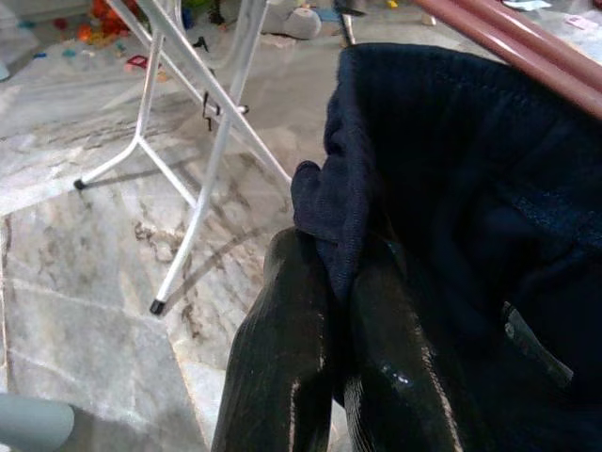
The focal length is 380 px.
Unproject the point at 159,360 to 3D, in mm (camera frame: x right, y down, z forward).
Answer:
(-317, 280, 814)

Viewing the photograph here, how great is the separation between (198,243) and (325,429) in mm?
989

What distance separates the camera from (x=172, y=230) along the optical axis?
40.52 inches

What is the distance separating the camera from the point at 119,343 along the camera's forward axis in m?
0.833

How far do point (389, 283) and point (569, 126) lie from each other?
0.242 feet

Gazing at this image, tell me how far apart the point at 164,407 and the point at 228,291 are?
0.274 metres

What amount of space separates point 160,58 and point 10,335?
28.76 inches

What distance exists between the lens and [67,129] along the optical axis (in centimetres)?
129.4

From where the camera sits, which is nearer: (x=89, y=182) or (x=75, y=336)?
(x=75, y=336)

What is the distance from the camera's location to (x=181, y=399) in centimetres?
76.9

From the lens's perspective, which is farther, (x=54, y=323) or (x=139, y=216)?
(x=139, y=216)

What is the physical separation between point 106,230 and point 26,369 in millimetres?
369

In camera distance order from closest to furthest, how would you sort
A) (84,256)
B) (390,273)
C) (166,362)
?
1. (390,273)
2. (166,362)
3. (84,256)

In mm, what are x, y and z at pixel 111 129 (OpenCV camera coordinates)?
(-673, -334, 1302)

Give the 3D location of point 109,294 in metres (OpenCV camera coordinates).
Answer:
(-0.471, 0.156, 0.905)

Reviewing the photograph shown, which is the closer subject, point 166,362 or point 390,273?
point 390,273

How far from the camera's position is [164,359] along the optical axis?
81.6cm

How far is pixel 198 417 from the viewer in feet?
2.460

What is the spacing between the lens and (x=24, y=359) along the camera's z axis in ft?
2.647

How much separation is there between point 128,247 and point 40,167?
0.463 meters

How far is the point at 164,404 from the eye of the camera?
763 mm

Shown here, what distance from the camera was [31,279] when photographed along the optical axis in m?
0.925

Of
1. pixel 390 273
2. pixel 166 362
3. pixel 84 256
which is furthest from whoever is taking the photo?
pixel 84 256
